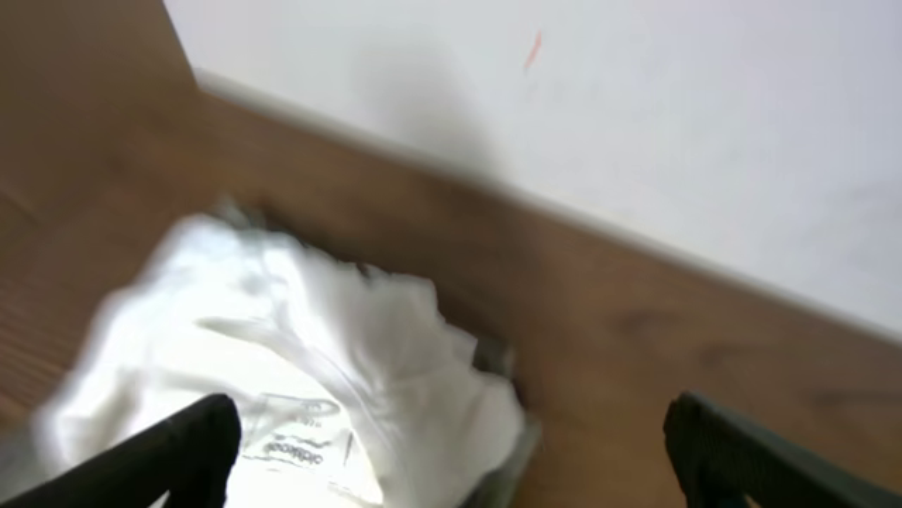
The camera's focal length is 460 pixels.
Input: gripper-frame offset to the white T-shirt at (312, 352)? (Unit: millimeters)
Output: 90 to the left, then 111 down, then 163 forward
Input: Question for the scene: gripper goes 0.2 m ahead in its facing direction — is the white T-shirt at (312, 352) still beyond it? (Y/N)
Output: N
